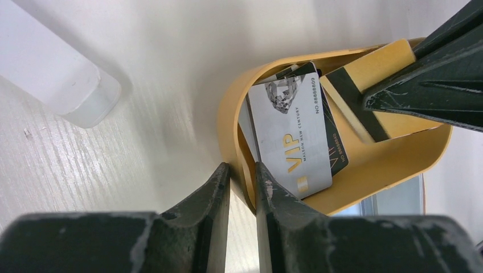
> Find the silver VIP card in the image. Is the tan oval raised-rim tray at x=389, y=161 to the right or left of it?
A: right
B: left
A
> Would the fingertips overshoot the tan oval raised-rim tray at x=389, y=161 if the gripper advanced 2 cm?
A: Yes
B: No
B
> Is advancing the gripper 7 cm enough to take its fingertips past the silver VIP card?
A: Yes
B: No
A
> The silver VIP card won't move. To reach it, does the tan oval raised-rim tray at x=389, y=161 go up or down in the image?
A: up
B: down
A
